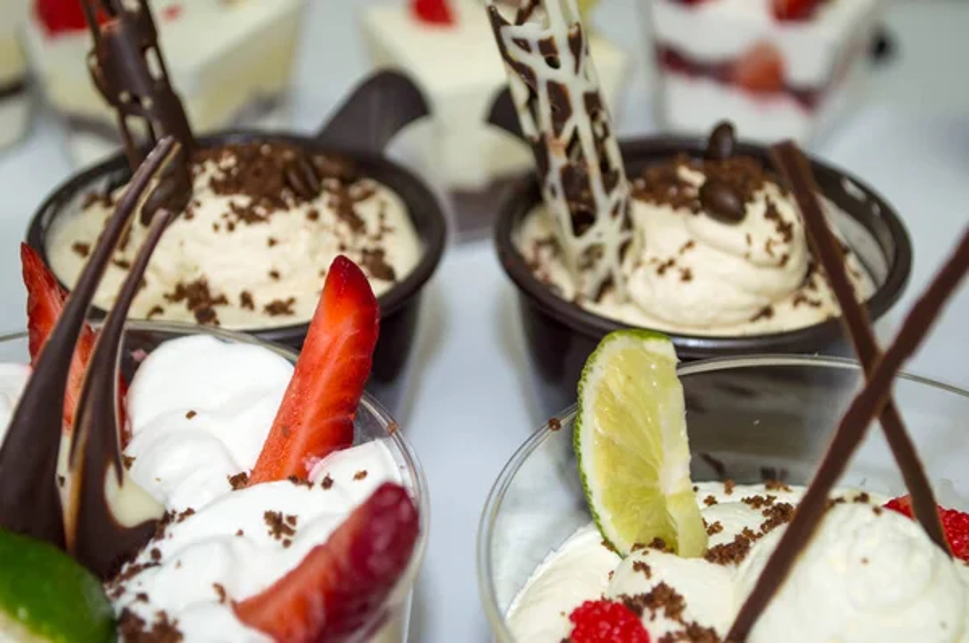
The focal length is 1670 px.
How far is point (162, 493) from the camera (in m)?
0.255
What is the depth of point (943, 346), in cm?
36.0
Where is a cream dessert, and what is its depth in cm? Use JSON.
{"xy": [251, 239], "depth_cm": 32.6}
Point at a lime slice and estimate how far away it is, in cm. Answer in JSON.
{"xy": [637, 445], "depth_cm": 26.3}
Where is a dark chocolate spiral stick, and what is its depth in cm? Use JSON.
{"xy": [850, 440], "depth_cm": 22.4}
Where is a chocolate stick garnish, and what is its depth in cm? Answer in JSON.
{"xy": [858, 333], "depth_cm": 22.4}
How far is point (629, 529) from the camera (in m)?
0.265
